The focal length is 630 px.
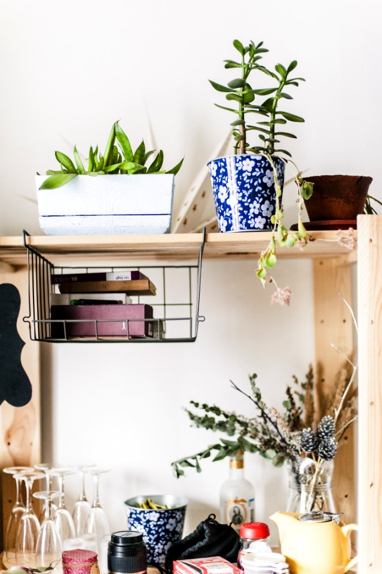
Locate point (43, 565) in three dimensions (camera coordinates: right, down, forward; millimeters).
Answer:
(-297, 560, 1257)

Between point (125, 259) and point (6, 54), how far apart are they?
0.58 metres

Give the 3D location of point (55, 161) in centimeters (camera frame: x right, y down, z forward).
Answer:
(-32, -30, 150)

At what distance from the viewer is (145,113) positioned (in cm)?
150

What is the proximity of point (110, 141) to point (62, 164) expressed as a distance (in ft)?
0.33

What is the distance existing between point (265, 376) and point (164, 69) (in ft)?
2.54

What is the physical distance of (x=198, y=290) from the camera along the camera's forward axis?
122 centimetres

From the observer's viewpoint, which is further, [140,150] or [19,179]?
[19,179]

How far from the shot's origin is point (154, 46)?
1509mm

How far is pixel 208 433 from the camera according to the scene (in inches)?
58.1

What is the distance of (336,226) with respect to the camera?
119 centimetres

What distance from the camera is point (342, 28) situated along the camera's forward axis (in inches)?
59.5

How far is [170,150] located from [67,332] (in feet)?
1.73

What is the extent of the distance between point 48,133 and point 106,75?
7.8 inches

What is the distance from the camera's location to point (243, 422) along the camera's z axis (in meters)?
1.35

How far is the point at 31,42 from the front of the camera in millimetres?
1509

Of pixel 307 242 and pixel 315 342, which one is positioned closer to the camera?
pixel 307 242

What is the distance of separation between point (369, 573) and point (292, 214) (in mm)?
778

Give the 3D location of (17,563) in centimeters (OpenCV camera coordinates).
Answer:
(-36, 57, 128)

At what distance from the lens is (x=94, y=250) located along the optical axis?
1.30 metres
